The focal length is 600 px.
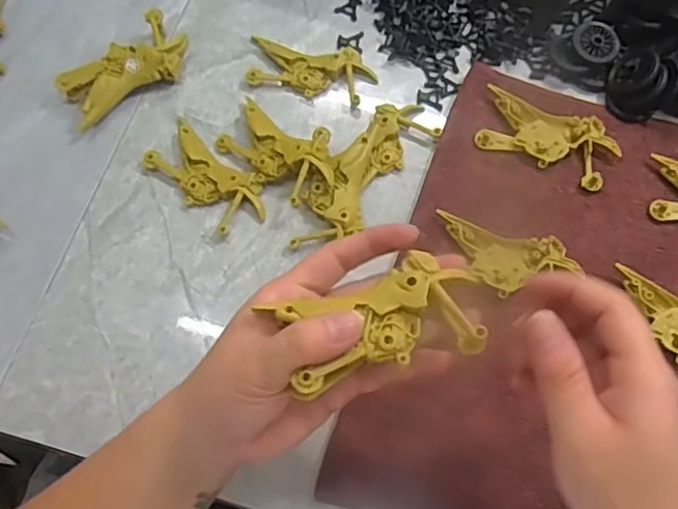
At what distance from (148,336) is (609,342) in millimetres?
303

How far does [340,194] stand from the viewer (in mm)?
439

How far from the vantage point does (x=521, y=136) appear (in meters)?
0.449

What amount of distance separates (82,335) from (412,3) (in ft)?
1.185

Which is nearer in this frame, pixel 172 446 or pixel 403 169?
pixel 172 446

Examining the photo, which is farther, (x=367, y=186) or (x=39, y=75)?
(x=39, y=75)

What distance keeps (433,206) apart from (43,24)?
0.362 meters

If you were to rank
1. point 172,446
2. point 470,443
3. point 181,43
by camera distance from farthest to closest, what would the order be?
point 181,43
point 470,443
point 172,446

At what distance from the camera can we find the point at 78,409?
0.409 m

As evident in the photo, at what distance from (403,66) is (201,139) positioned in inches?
6.73

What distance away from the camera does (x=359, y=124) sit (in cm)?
48.4

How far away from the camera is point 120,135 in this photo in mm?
490

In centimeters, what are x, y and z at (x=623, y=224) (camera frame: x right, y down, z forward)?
(20.6, -2.2, 42.3)

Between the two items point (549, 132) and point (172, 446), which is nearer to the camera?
point (172, 446)

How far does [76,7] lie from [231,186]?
22.7cm

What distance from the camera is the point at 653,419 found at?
0.774ft

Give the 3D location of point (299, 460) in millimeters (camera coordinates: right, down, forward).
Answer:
(-25, 133, 383)

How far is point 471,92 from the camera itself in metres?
0.468

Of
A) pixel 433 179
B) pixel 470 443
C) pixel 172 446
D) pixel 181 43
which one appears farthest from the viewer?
pixel 181 43

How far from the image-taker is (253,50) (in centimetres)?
50.8

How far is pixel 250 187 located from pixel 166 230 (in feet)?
0.228

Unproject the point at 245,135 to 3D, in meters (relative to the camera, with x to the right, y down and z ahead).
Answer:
(-0.071, -0.091, 0.478)

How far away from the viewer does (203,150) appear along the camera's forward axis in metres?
0.471
